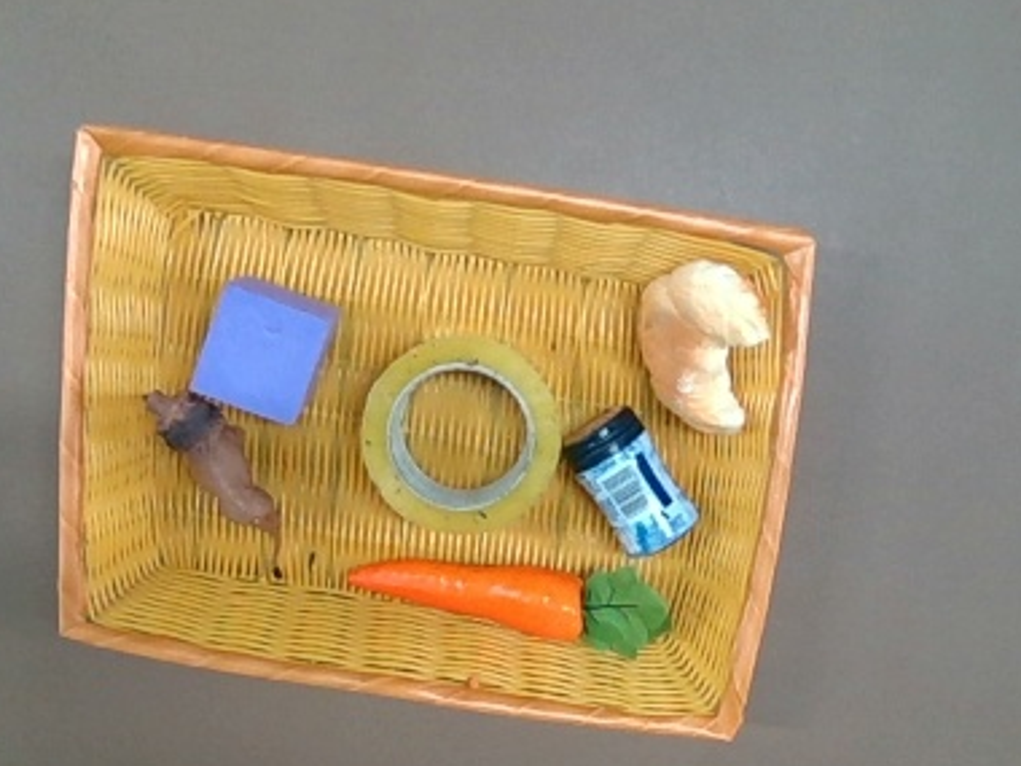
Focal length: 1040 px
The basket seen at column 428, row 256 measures 39.4 cm across.
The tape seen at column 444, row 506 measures 11.1 cm across.
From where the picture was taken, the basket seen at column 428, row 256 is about 60.4 cm away.
